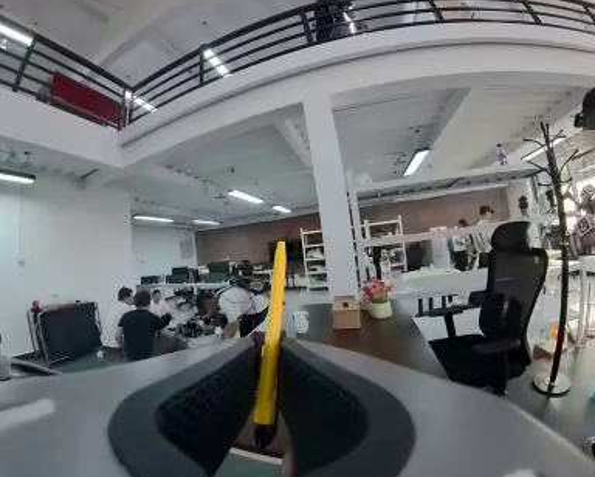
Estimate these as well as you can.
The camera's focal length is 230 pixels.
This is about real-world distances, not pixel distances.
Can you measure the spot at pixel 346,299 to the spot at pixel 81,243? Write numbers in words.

three hundred seventy centimetres

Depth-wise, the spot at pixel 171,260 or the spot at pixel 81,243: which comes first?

the spot at pixel 81,243

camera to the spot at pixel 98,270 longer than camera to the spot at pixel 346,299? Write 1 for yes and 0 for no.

1

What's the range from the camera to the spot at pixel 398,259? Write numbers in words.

five hundred sixty-five centimetres

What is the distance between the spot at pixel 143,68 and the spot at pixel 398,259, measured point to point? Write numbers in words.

seven hundred seventy-six centimetres

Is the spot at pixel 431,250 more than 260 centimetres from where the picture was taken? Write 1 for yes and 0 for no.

1

